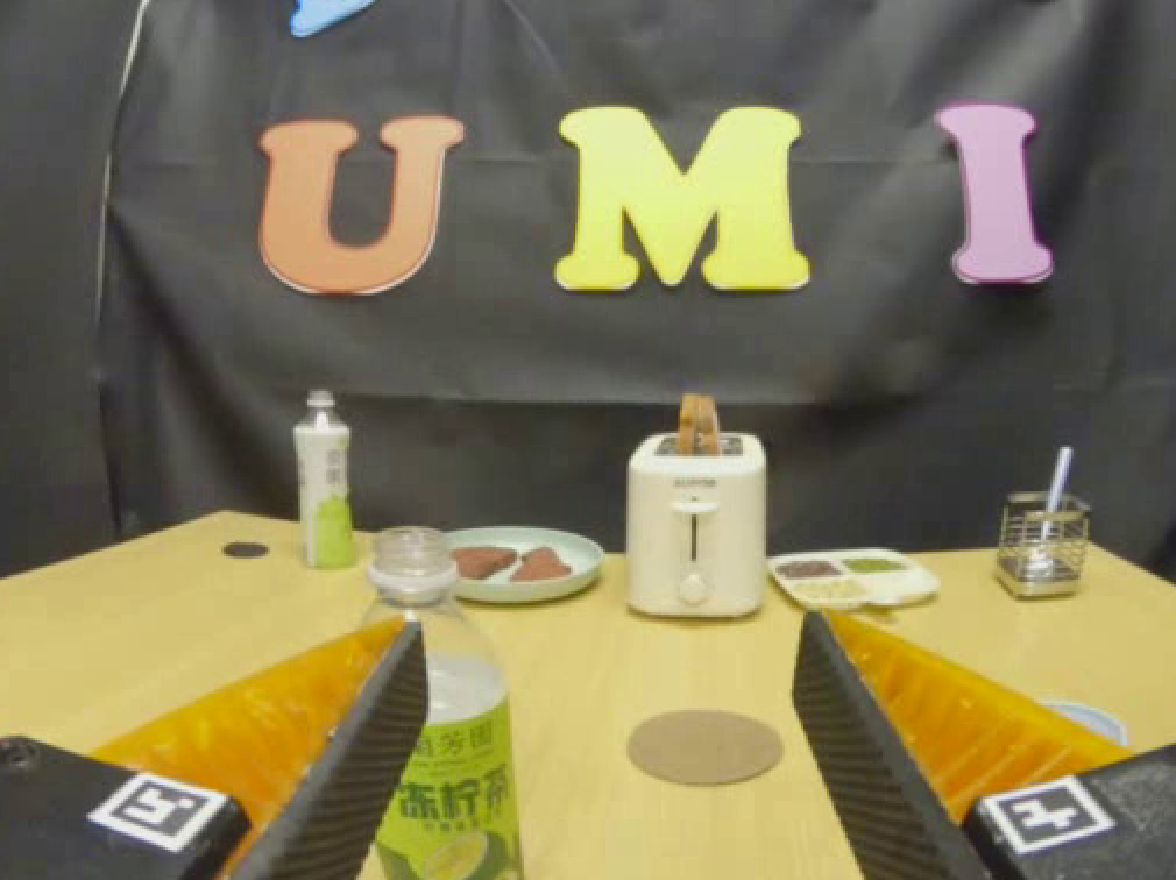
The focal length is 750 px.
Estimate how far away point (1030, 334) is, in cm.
92.7
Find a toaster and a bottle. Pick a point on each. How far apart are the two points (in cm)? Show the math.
Toaster: at (697, 524), depth ≈ 61.8 cm
Bottle: at (445, 748), depth ≈ 19.5 cm
Offset in the image plane ≈ 12.3 cm
Depth offset = 61.8 - 19.5 = 42.3 cm
Total distance = sqrt(offset in the image plane^2 + depth offset^2) = sqrt(12.3^2 + 42.3^2) = 44.1 cm
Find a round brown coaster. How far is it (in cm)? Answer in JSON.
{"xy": [706, 748], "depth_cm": 36.8}
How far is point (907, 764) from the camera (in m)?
0.08
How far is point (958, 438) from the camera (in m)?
0.92
